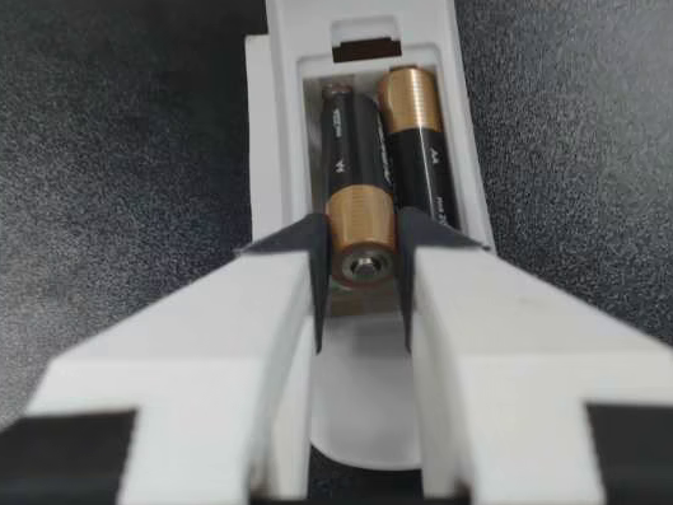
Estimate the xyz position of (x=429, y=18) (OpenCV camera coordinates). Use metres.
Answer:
(0.021, -0.053, 0.184)

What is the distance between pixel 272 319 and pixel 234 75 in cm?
14.5

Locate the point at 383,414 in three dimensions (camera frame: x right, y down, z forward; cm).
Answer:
(1.0, 3.3, 16.4)

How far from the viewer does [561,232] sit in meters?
0.19

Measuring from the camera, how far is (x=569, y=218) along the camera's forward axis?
7.62 inches

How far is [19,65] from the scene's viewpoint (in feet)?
0.71

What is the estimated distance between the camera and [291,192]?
0.17 meters

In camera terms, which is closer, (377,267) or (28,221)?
(377,267)

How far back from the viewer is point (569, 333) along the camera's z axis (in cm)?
7.2

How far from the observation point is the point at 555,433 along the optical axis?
0.197ft

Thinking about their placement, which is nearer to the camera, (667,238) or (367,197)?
(367,197)

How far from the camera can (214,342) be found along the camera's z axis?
72mm

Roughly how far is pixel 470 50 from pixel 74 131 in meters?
0.10

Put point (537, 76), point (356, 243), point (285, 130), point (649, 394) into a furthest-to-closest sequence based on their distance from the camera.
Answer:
point (537, 76) > point (285, 130) > point (356, 243) > point (649, 394)

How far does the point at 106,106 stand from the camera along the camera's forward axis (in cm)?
21.1

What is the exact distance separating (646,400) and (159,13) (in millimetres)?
189

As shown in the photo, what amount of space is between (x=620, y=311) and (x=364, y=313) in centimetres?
6.5

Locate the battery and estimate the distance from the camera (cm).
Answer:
(363, 219), 13.1 cm
